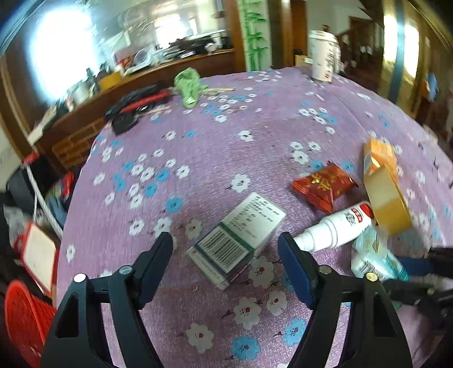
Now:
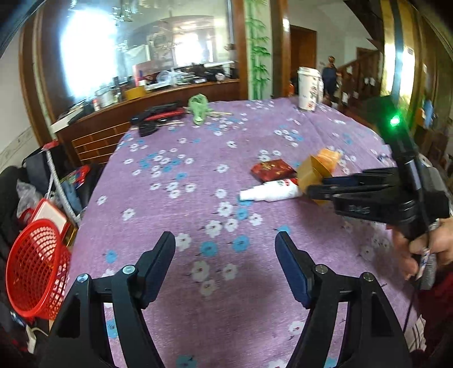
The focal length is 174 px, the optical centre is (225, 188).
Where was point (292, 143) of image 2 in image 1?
[327, 128]
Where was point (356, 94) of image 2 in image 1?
[354, 62]
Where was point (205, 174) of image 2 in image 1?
[213, 198]
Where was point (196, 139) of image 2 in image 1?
[190, 132]
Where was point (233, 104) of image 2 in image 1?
[231, 77]
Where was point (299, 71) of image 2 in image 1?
[311, 35]
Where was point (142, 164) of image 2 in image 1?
[116, 183]
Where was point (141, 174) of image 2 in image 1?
[115, 202]
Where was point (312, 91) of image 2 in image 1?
[329, 58]
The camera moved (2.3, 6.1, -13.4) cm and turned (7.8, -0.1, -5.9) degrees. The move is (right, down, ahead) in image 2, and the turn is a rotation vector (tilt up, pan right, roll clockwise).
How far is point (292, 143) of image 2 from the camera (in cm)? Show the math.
Match in image 1: (327, 128)
Lens distortion: too large to triangulate
Depth ~ 39.9 cm
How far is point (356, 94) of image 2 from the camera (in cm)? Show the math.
Match in image 1: (354, 62)
Lens distortion: too large to triangulate
Depth ~ 210.1 cm
